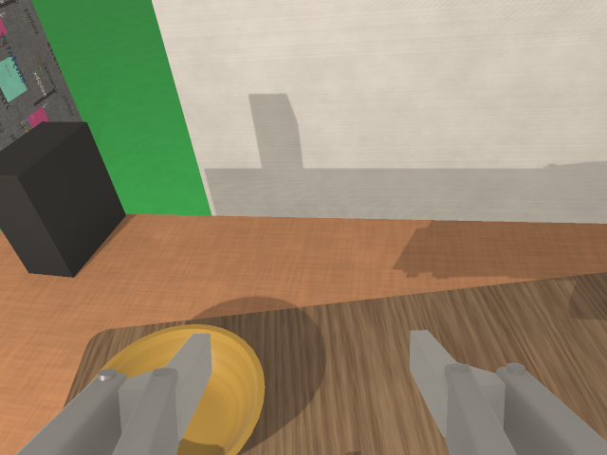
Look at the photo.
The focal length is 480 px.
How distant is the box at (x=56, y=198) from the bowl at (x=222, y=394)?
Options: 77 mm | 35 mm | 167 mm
167 mm
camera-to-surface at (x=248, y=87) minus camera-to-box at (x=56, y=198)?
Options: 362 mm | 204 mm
362 mm
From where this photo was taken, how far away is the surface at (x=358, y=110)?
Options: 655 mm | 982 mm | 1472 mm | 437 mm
655 mm
